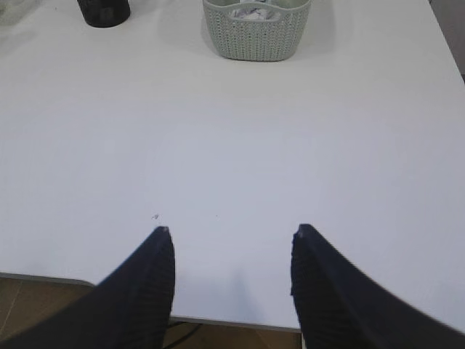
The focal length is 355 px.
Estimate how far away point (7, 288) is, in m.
0.36
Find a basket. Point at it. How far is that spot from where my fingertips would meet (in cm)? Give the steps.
Where the fingertips would meet: at (230, 235), depth ≈ 12.1 cm
Basket: at (256, 32), depth ≈ 48.6 cm
Forward = object depth - fingertip depth = 48.6 - 12.1 = 36.5 cm
Right of the fingertips ≈ 3.1 cm
Down from the fingertips ≈ -19.9 cm
Distance = √(forward² + right² + down²) = √(36.5² + 3.1² + (-19.9)²) = 41.7 cm
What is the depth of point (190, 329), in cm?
34.0
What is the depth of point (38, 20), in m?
0.62
